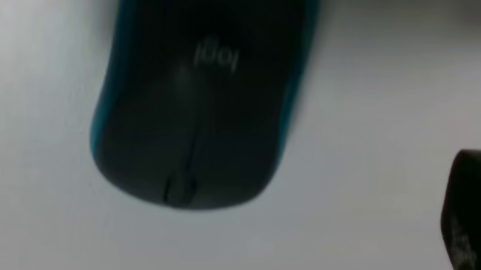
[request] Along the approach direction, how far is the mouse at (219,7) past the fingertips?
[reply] 36 millimetres.
